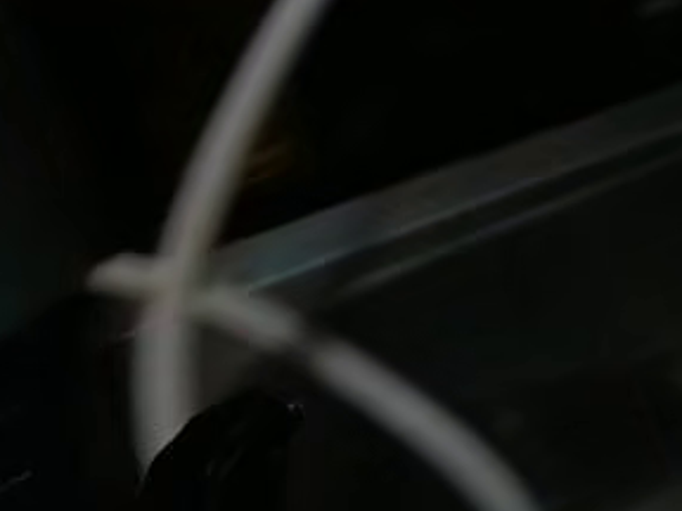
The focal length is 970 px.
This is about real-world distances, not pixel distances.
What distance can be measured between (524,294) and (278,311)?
10.2cm

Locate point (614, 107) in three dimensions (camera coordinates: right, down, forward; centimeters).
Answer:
(11.6, -6.3, 40.1)

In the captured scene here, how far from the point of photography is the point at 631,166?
375 mm

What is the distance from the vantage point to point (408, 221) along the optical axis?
1.214 ft

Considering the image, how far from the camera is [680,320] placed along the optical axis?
1.355 feet

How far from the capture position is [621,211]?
38.0 cm

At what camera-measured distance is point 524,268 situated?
38.0 cm

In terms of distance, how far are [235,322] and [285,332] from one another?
0.02 metres

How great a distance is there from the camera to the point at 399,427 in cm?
34.4

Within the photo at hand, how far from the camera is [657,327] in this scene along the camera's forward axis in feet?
1.35

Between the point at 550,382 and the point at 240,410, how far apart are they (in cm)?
32.8

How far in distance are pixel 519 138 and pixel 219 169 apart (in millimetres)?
158

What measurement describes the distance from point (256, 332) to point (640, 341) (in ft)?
0.58

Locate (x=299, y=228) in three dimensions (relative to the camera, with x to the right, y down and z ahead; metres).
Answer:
(-0.015, -0.010, 0.368)

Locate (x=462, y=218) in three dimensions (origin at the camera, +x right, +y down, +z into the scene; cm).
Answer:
(4.7, -1.4, 37.2)

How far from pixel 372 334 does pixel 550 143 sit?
10.4 cm

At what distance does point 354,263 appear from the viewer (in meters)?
0.36

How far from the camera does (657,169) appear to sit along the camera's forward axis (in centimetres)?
37.6
